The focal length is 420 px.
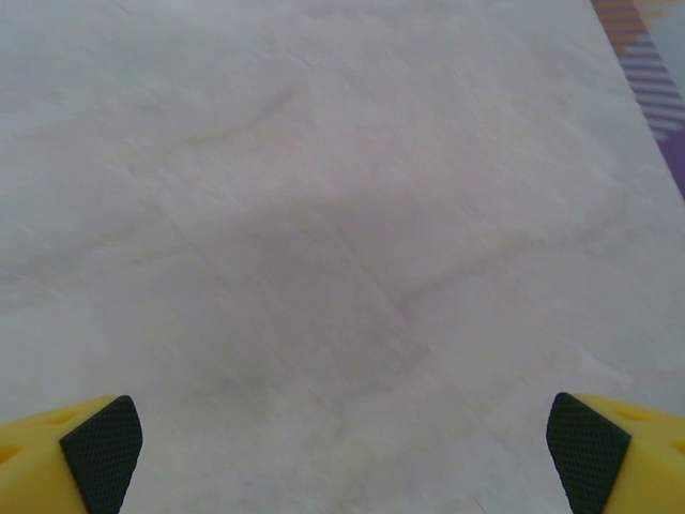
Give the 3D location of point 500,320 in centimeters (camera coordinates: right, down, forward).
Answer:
(8.2, 3.1, 21.0)

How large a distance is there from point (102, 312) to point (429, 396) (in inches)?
5.66

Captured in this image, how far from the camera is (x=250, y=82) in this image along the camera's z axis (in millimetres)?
221

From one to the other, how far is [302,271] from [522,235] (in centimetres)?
12.5

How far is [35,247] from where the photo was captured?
0.558ft

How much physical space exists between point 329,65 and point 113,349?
0.598ft

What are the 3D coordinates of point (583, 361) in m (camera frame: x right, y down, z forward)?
(0.126, 0.053, 0.214)

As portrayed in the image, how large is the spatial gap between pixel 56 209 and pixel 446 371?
186 millimetres

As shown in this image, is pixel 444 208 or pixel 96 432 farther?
pixel 444 208

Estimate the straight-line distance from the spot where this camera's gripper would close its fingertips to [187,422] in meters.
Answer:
0.096

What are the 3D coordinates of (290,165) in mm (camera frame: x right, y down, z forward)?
(-23, -47, 210)

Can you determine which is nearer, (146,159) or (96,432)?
(96,432)

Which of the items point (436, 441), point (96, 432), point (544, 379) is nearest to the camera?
point (96, 432)

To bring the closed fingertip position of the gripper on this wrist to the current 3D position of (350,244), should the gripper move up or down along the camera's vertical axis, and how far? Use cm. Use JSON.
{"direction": "up", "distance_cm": 4.2}

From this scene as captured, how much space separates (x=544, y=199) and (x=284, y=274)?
158mm

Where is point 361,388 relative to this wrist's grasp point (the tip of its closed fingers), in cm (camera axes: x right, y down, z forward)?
(0.9, 2.1, 9.0)

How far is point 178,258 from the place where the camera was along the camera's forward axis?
0.598 ft

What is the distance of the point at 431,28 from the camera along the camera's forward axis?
26.7 centimetres

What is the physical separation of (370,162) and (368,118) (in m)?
0.028

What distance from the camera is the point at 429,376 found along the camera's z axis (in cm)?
19.2

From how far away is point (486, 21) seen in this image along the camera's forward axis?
0.282 meters

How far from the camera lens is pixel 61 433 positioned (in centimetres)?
7.3

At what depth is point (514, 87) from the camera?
0.267 meters

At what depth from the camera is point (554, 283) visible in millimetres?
225

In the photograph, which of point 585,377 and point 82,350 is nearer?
point 82,350

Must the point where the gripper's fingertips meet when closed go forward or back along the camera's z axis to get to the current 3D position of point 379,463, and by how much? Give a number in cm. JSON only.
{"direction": "forward", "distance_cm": 8.2}

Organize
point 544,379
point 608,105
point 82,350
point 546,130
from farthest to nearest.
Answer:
point 608,105 → point 546,130 → point 544,379 → point 82,350
